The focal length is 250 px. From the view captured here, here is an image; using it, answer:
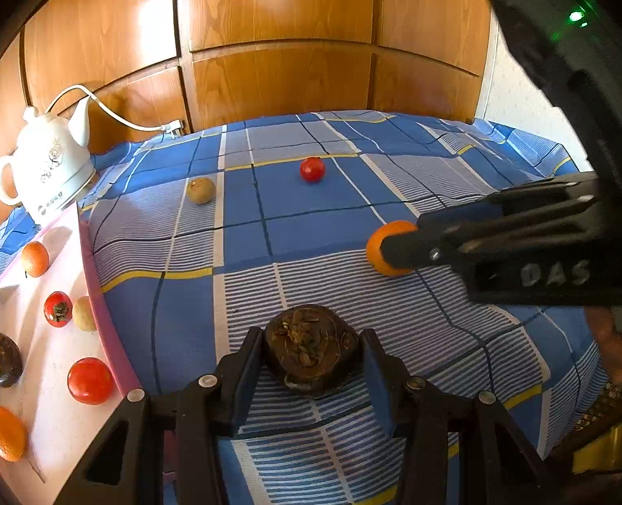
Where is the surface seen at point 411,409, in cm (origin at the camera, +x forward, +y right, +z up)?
(6.1, 3.1, -4.8)

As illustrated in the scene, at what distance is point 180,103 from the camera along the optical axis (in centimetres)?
37.1

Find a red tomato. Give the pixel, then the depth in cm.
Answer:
(312, 169), 23.6 cm

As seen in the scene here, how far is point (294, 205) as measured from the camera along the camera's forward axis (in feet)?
0.708

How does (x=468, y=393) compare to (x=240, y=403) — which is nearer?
(x=240, y=403)

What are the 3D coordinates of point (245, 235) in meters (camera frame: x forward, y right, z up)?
(0.186, -0.050, 0.013)

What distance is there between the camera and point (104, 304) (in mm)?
123

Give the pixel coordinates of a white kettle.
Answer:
[50,169]

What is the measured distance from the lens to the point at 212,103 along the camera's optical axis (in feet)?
1.303

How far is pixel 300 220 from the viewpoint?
0.200m

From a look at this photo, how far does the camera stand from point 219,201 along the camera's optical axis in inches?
8.73

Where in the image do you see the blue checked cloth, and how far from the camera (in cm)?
(313, 238), 18.4 cm

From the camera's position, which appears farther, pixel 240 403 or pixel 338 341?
pixel 338 341

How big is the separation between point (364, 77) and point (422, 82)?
163 mm

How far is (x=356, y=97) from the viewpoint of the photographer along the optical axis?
1.540ft

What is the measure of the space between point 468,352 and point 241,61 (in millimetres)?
529

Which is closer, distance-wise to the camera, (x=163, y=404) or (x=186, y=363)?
(x=163, y=404)

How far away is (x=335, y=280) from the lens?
155mm

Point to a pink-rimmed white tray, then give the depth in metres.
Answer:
[103,313], 0.110 metres

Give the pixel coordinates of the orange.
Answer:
[374,252]

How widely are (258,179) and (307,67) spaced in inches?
13.12

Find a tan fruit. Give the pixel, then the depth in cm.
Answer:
[200, 190], 20.4 cm
